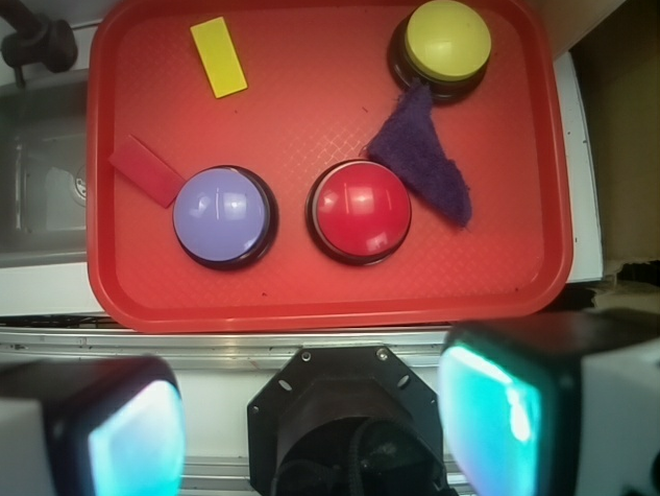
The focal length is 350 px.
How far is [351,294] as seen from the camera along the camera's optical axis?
0.292m

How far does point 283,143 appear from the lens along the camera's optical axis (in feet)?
0.969

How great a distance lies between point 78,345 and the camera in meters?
0.277

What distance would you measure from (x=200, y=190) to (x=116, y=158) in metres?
0.089

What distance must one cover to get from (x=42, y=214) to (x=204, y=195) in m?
0.170

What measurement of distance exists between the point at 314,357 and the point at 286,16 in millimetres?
299

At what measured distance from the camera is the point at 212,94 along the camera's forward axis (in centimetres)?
29.5

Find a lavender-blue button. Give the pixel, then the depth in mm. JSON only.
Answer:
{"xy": [222, 215], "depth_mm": 258}

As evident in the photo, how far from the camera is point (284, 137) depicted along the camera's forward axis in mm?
296

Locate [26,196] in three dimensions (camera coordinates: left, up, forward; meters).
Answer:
(0.282, 0.048, 0.289)

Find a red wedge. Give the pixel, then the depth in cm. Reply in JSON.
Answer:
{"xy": [148, 171], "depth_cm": 28.0}

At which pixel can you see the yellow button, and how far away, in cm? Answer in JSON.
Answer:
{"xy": [447, 41], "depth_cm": 27.2}

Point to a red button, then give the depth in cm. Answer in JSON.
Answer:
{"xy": [360, 209], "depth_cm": 26.7}

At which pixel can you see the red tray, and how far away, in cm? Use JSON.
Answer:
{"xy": [311, 301], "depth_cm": 29.0}

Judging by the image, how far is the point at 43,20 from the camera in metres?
0.267

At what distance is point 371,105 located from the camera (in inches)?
11.88

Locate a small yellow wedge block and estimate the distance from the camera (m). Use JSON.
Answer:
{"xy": [217, 56], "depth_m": 0.289}

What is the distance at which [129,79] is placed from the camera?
29.2 cm

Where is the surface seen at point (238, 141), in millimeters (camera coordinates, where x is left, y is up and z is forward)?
(79, 92, 293)

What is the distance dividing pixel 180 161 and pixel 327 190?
0.132 metres
